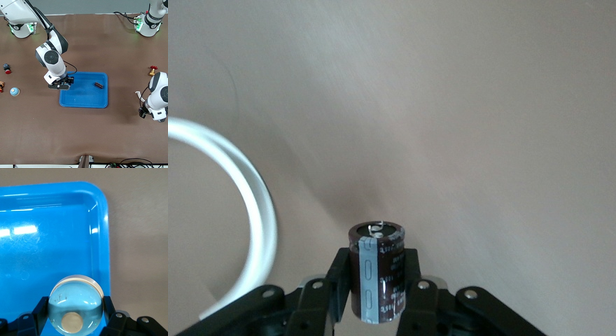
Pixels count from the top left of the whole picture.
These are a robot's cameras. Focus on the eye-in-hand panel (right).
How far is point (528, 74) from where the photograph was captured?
20.2 centimetres

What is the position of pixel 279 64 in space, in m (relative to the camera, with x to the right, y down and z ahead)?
(-0.085, -0.079, 0.200)

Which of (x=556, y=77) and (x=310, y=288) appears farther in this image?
(x=556, y=77)

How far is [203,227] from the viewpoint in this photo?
214 millimetres

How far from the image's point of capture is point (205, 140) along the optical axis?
7.24 inches

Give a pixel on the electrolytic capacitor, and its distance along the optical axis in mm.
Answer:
[376, 276], 133 mm

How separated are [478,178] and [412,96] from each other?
81 mm

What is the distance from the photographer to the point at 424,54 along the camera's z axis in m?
0.20

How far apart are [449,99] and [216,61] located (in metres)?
0.18

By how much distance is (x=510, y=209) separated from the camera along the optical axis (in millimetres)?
214

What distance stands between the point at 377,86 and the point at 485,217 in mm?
131

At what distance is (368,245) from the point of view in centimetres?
13.0

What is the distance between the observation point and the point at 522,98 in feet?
0.67

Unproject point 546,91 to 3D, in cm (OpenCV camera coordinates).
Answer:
(11.5, -6.0, 20.4)

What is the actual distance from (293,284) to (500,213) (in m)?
0.18

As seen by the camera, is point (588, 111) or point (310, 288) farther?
point (588, 111)

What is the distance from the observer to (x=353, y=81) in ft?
0.66
